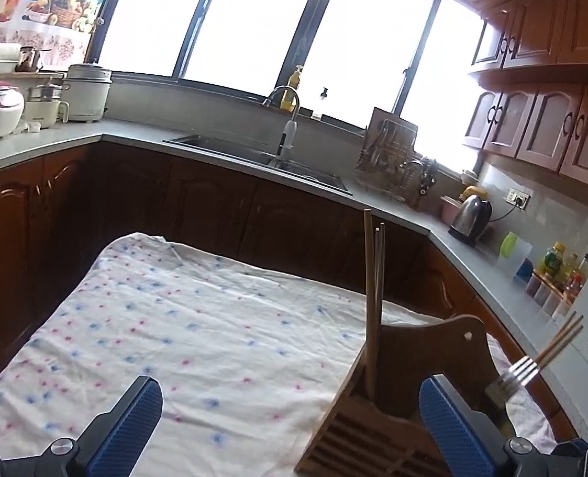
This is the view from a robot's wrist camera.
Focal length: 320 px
checking depth order, pixel <376, 455> or pixel <75, 127> nearer the camera? Answer: Pixel <376, 455>.
Which sits closer to the camera, pixel <370, 131> or pixel <351, 239>, in this frame? Answer: Pixel <351, 239>.
Could you tell me how far apart pixel <351, 239> and pixel <75, 127> really are? Measure in cm. Answer: About 130 centimetres.
Pixel <312, 412> and pixel <159, 74>: which of them is farther from the lens? Answer: Pixel <159, 74>.
How far is pixel <137, 190> from me, looking through this camera? Measure in cm. Answer: About 121 centimetres.
